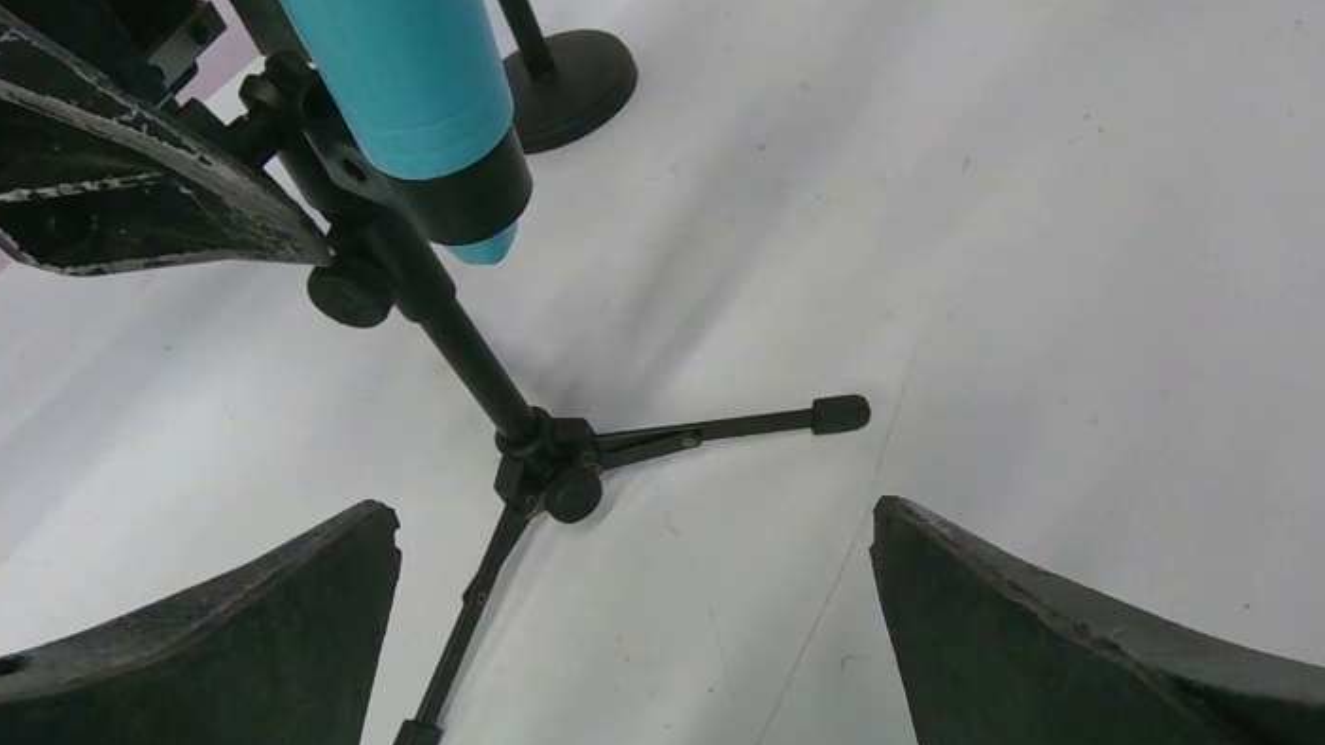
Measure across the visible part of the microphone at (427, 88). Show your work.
Real span ≈ 3.0 cm
Endpoints: (351, 130), (496, 51)
Span in the image = √((496 − 351)² + (130 − 51)²) = 165 px
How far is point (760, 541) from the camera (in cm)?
29.6
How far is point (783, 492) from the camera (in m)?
0.305
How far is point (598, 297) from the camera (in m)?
0.399
